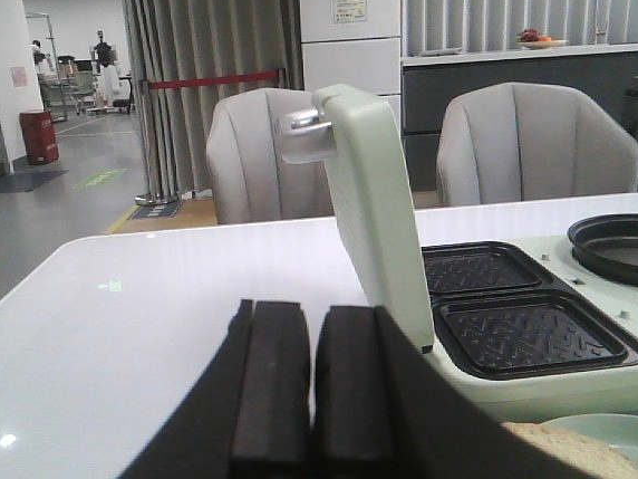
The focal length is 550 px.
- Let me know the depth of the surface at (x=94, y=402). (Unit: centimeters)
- roughly 47.3 cm
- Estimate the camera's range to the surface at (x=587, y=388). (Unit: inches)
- roughly 14.6 in
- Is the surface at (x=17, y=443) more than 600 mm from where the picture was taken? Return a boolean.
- false
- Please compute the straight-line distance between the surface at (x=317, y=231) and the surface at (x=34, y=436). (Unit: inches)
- roughly 19.8 in
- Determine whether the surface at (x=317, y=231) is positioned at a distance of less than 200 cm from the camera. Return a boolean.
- true
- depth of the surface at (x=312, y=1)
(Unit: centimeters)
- roughly 310.2 cm
